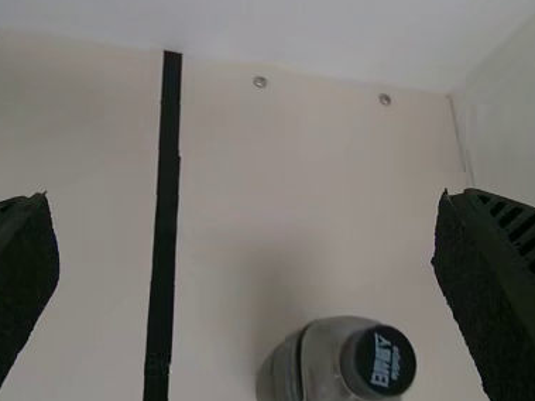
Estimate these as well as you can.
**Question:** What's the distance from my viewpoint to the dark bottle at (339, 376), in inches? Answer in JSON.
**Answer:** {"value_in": 12.4}

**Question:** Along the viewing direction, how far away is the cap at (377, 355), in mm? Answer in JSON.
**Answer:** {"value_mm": 303}

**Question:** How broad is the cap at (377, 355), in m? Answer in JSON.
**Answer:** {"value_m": 0.041}

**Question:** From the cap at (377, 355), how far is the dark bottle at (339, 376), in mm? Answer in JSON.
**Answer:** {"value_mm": 28}

